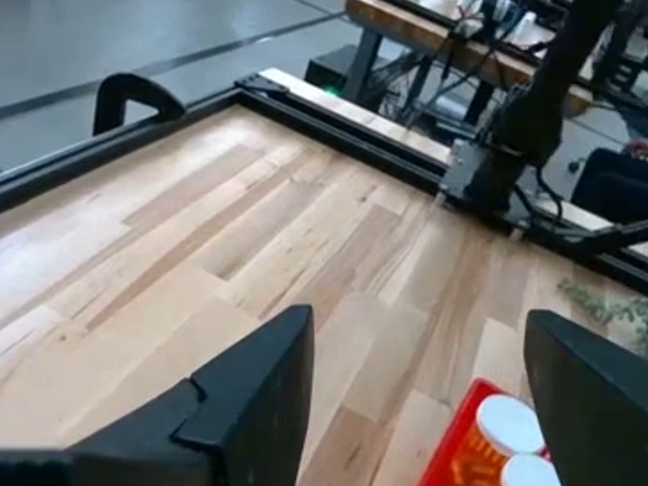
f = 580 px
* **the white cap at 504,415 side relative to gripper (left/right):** Right
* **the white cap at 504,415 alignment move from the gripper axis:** Right by 2.8 inches; down by 7.1 inches
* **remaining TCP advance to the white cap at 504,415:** 8.5 inches
